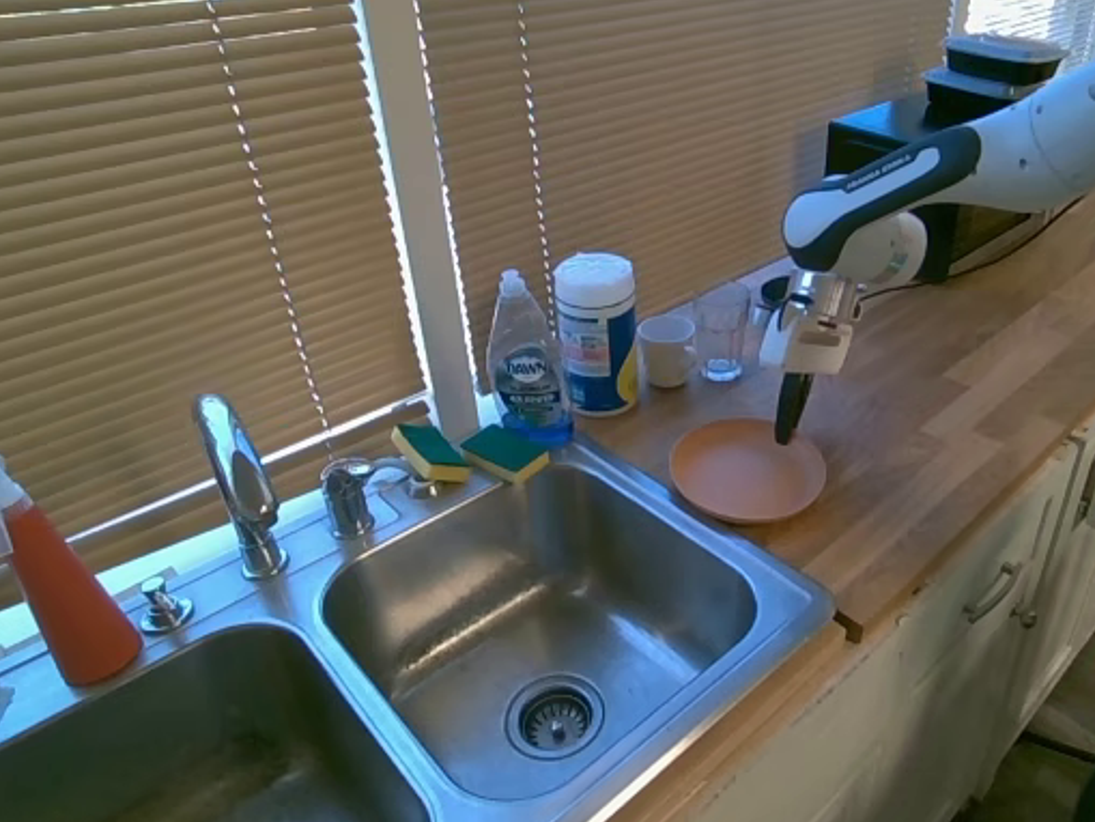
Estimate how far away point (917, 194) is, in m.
0.864
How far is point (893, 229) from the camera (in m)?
0.985
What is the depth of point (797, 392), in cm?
111.5
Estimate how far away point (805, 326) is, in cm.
106.7
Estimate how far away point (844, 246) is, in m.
0.952
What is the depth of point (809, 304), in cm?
108.1
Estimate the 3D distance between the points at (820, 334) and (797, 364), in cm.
6.9
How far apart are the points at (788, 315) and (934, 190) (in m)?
0.251
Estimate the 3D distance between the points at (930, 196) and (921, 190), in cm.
1.3
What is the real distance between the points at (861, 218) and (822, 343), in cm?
24.9
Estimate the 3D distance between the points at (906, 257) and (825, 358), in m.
0.198
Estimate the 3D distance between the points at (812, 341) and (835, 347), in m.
0.078
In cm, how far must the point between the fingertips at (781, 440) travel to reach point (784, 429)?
1.9
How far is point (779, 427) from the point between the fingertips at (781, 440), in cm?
2.0
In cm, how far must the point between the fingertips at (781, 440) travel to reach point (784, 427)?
2.2
